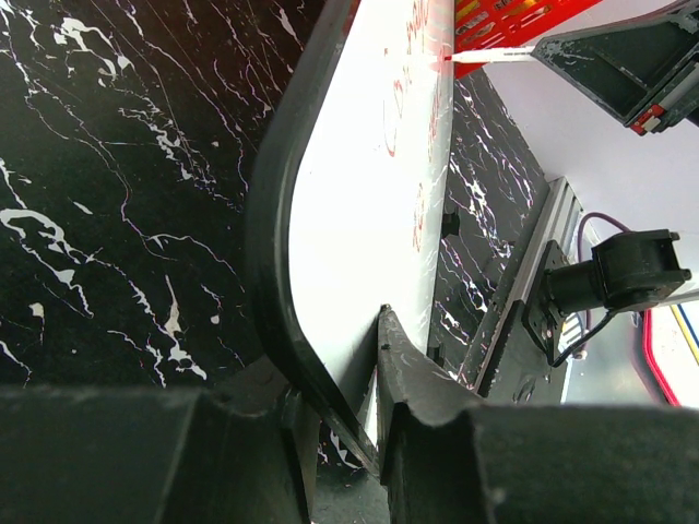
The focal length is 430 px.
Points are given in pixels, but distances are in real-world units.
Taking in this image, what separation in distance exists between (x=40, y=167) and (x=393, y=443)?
0.244 metres

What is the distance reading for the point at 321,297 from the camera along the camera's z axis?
84mm

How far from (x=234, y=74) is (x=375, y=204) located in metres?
0.260

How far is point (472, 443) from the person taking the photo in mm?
37

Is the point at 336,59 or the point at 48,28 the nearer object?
the point at 336,59

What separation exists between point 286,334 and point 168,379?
193 mm

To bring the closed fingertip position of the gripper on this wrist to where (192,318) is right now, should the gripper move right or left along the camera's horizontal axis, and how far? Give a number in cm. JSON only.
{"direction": "left", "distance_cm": 9.2}

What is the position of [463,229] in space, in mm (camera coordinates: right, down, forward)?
(130, -42, 491)

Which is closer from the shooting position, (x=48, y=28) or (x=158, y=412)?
(x=158, y=412)

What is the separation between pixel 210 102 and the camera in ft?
1.012

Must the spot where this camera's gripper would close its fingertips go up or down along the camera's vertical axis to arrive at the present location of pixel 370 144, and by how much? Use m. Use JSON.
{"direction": "up", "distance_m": 0.053}

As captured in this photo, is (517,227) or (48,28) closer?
(48,28)

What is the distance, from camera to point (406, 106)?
18.0cm

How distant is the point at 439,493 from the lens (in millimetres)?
50

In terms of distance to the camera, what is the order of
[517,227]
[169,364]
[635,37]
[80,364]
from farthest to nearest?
1. [517,227]
2. [635,37]
3. [169,364]
4. [80,364]

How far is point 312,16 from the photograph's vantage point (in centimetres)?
42.1

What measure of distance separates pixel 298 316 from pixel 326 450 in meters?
0.243

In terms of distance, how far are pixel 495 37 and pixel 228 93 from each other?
30.4cm

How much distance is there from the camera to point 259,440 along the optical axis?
0.049m

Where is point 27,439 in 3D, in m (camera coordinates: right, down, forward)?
(-0.025, 0.013, 0.032)

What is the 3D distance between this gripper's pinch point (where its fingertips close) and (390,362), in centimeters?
5.3

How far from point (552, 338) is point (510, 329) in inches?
3.51

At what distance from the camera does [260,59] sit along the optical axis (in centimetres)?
35.6

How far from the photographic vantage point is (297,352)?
2.92 inches

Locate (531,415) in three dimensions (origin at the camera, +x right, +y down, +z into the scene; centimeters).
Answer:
(1.4, 1.2, 3.4)

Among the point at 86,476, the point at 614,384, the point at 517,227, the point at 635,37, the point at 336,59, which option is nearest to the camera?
the point at 86,476

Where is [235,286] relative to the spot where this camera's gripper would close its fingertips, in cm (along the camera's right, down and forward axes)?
(-7.4, -0.6, 12.9)
